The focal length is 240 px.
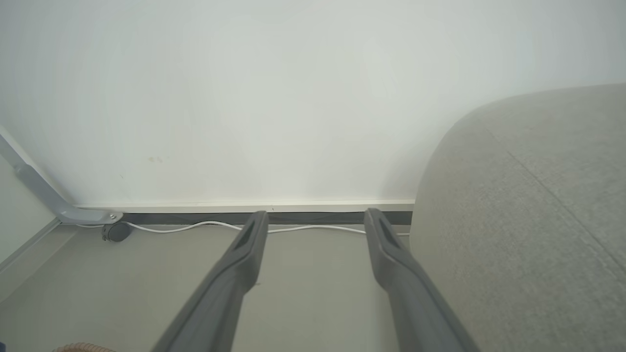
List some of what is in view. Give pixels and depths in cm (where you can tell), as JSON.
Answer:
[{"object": "seat", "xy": [528, 220], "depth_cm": 15.0}, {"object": "grey metal leg", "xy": [43, 195], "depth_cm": 64.0}, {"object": "white cable", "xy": [194, 225]}]

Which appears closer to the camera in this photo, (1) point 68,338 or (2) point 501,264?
(2) point 501,264

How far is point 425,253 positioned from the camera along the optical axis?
0.305 m

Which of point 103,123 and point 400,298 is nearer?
point 400,298

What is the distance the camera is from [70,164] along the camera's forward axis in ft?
2.044

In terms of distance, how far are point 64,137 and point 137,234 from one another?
0.992ft

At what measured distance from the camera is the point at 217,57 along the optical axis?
16.08 inches

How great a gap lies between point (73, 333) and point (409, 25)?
2.777ft

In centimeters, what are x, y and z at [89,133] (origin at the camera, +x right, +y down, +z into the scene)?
(-52.0, -14.4, 54.9)

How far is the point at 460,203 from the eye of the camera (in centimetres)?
22.3

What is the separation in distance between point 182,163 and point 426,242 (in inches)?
21.36

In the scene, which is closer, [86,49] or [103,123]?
[86,49]

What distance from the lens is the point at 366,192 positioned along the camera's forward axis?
0.561 m

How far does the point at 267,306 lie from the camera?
0.477 meters

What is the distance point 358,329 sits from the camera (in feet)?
1.383

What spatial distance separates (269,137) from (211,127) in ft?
0.407

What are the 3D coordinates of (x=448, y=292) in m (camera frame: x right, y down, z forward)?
(0.132, 0.094, 0.229)

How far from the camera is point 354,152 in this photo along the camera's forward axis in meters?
0.495
